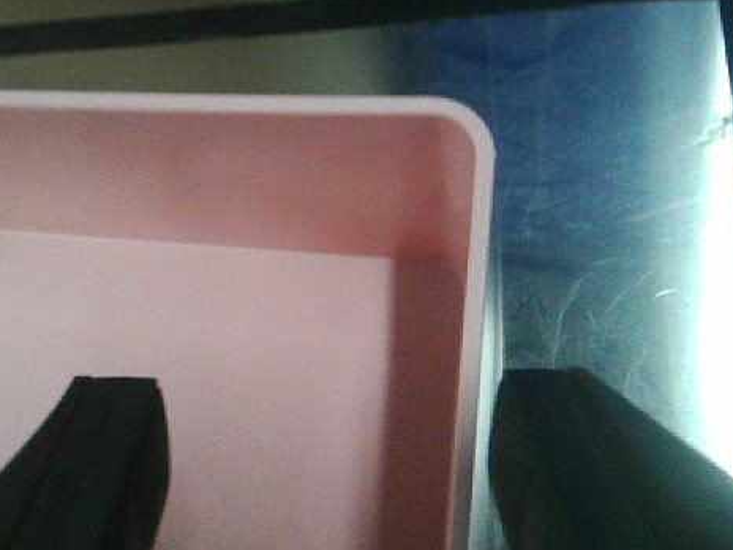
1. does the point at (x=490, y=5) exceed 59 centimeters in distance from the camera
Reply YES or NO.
NO.
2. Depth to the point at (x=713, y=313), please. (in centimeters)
About 25.7 centimeters.
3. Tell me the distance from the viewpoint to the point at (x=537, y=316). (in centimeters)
About 26.4 centimeters.
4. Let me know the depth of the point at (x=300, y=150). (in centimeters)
About 19.9 centimeters.
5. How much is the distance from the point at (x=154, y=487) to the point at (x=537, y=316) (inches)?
About 7.1 inches.
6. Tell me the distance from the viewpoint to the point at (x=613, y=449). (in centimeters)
About 9.4 centimeters.
